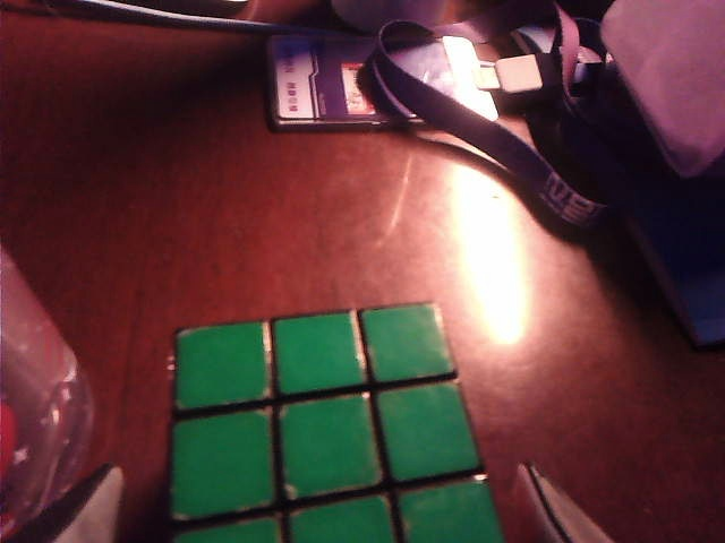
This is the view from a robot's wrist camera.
What is the distance between the camera and the point at x=704, y=152? Give it in centimetres. No need to be exact.
=> Around 20 centimeters.
Tell me how far into the scene the point at x=546, y=34 sits, measured from the camera. Give it in centimetres. No need to be exact.
=> Around 29 centimeters.
What is the distance between the point at x=84, y=198 and the point at x=648, y=454, measured point to point? Give it in centimetres. No need to be exact.
=> Around 22 centimeters.
Farther one, the point at x=426, y=502 or the point at x=648, y=454?
=> The point at x=648, y=454.
Quick one: depth of the point at x=451, y=320? Give it in centimetres. No need to be exact.
=> Around 18 centimeters.
